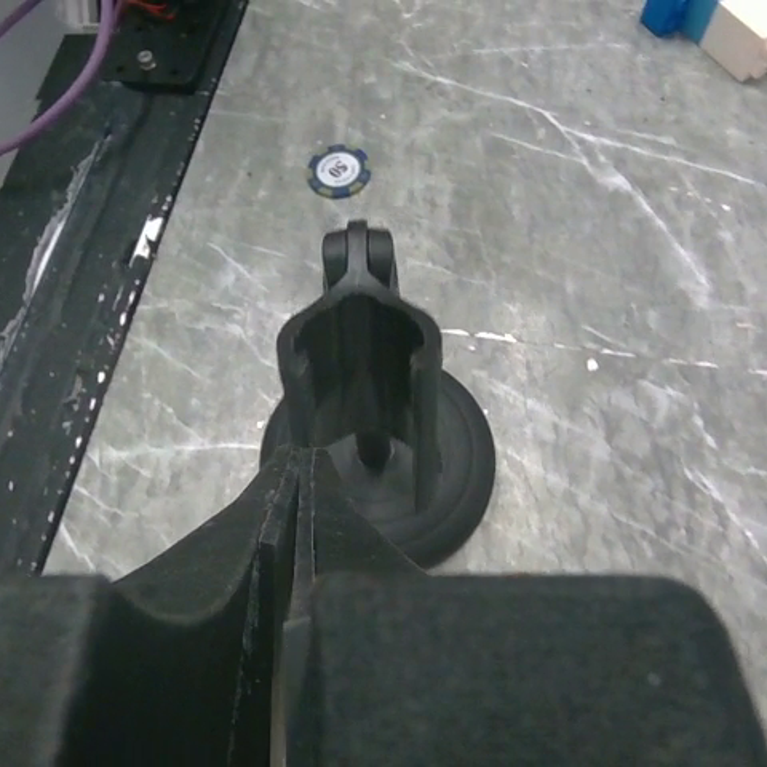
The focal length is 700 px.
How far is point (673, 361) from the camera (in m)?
0.352
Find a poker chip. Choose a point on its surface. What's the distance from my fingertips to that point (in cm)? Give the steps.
Where the fingertips would meet: pixel (298, 467), depth ≈ 14.9 cm
Poker chip: pixel (339, 166), depth ≈ 42.9 cm
Ahead = object depth - fingertip depth = 42.9 - 14.9 = 28.0 cm
Right of the fingertips ≈ 1.4 cm
Down from the fingertips ≈ -15.1 cm
Total distance = sqrt(ahead^2 + right^2 + down^2) = sqrt(28.0^2 + 1.4^2 + (-15.1)^2) = 31.8 cm
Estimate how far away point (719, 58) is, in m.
0.426
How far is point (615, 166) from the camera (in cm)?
40.7
